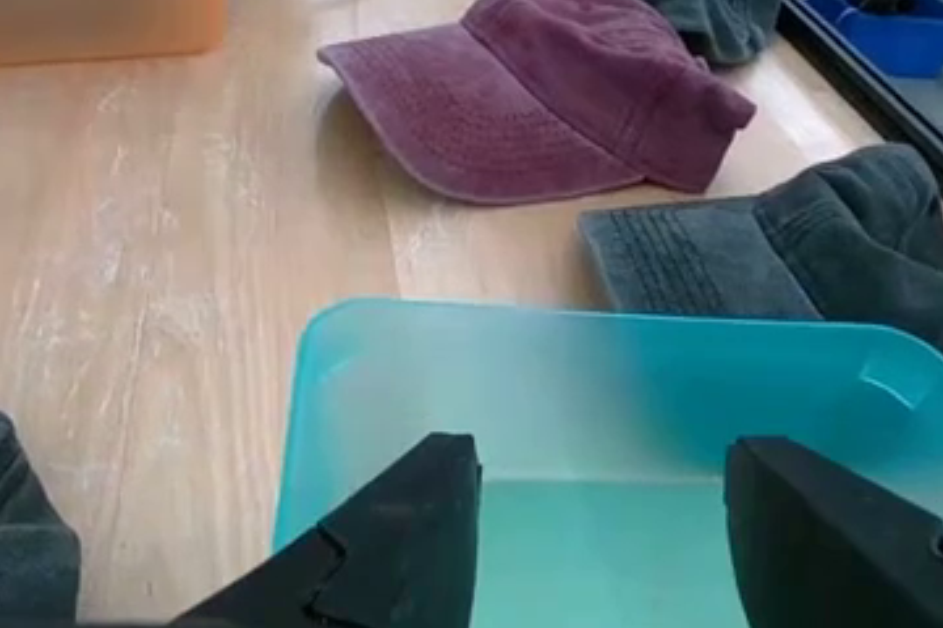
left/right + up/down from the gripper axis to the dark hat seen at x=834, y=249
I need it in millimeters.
The sideways and vertical offset from the gripper's axis to the dark hat seen at x=834, y=249 is 104 millimeters to the right and 33 millimeters down.
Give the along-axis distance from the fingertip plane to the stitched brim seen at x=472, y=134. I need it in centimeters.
28.4 centimeters from the fingertips.
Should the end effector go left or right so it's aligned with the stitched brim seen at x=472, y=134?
left
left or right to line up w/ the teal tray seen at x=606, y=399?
Looks like right.
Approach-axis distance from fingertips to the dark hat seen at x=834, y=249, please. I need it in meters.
About 0.203 meters, forward only.
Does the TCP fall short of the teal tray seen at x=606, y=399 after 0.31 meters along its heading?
No.
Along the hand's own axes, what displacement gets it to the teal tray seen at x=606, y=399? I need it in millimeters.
It's 15 millimeters to the right, 60 millimeters down and 136 millimeters forward.
